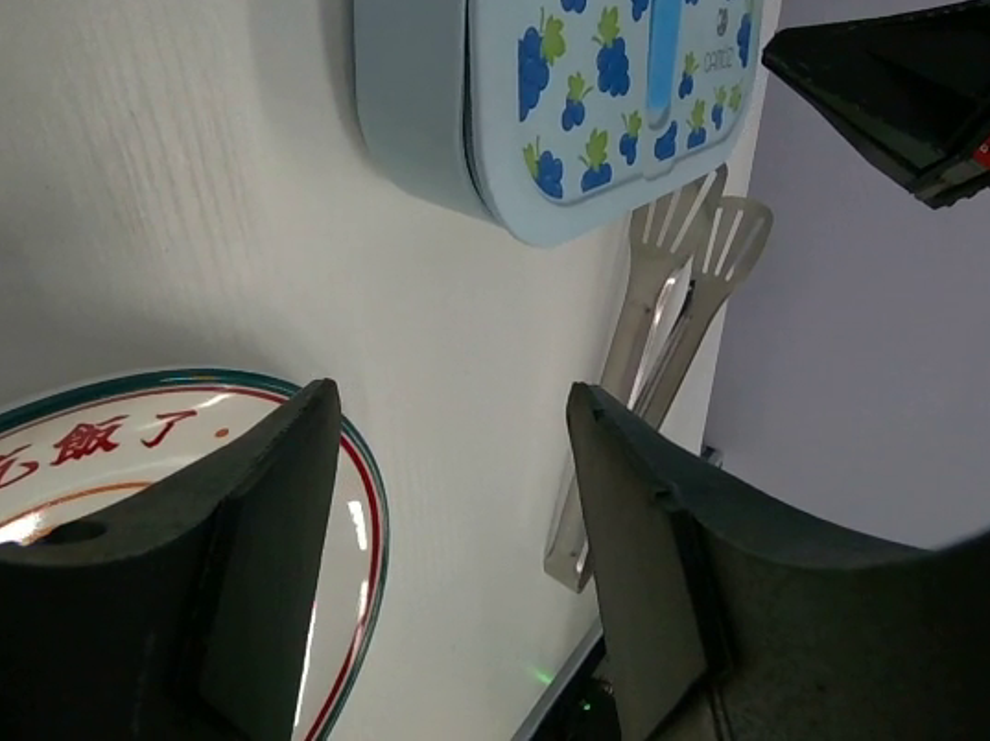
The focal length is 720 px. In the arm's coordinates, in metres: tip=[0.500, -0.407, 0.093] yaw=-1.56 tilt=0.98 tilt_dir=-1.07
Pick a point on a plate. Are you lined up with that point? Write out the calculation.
Plate: at (52, 459)
Where the gripper would land if lowered vertically: (235, 300)
Gap right in the image ≈ -0.056 m
Gap up in the image ≈ -0.013 m
Image right, in the arm's axes = (cos(yaw), sin(yaw)) = (cos(-1.56), sin(-1.56)) = (0.011, -1.000)
Image up, in the arm's axes = (-sin(yaw), cos(yaw)) = (1.000, 0.011)
Move = gap right × image right + gap up × image up = -0.056 × (0.011, -1.000) + (-0.013) × (1.000, 0.011) = (-0.014, 0.056) m
Target = tip + move = (0.500, -0.407) + (-0.014, 0.056) = (0.486, -0.351) m
Length of the move = √((-0.014)² + 0.056²) = 0.058 m
Lined up (within 0.02 m)? 0.058 ≥ 0.02, so no
